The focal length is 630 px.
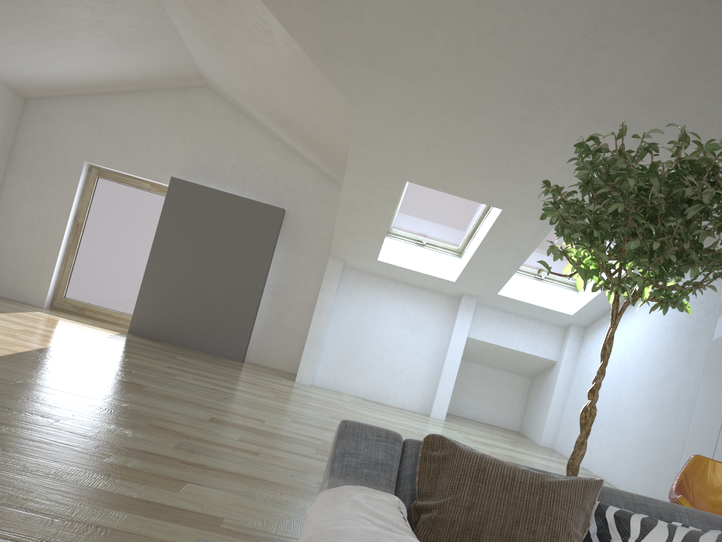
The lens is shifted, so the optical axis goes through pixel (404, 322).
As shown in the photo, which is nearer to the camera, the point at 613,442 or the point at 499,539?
the point at 499,539

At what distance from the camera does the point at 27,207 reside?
879 cm

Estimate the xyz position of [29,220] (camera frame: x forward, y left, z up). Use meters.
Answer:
(8.79, 5.27, 1.44)

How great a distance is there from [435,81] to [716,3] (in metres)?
2.03

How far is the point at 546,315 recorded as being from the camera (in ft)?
27.9

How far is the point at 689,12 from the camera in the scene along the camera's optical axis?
4026 millimetres

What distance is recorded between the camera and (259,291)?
882 cm

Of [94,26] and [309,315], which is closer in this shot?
[94,26]

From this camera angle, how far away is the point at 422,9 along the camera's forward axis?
4.43 m

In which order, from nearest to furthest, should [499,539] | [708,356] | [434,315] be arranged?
[499,539] → [708,356] → [434,315]

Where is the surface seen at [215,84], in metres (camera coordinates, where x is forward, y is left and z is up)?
(8.60, 2.60, 3.28)

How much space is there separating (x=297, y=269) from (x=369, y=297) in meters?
1.40

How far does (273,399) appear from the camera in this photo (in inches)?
249

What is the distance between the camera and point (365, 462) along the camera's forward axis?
184 cm

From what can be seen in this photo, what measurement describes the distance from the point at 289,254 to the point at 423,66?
4.73 m

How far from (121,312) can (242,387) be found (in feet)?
11.9

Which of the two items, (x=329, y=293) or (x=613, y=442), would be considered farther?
(x=329, y=293)

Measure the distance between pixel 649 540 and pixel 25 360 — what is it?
15.9ft

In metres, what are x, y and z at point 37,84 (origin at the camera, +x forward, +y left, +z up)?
(8.33, 4.89, 3.17)

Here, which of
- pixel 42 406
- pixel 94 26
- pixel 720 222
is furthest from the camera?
pixel 94 26

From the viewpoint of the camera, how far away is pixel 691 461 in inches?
165

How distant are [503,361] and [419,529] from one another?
763 cm

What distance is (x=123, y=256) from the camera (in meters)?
9.13
